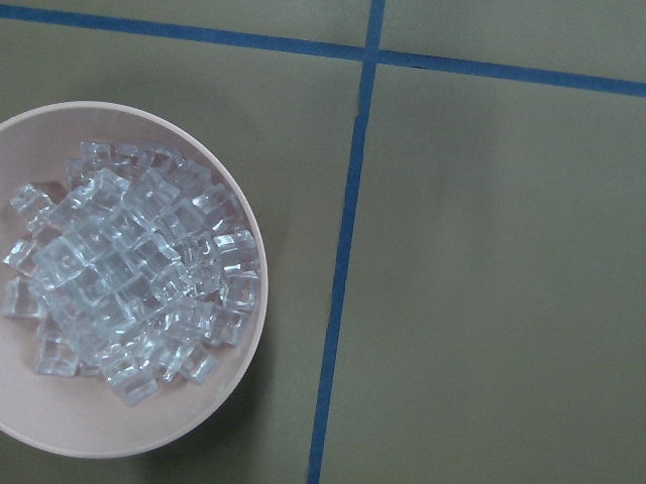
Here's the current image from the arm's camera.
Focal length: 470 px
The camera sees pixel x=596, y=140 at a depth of 0.347m.
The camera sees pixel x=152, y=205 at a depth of 0.297m.
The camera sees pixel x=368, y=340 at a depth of 0.359m.
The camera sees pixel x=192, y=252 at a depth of 0.301m.
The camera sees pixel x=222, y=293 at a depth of 0.308m.
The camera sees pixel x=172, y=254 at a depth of 0.299m.
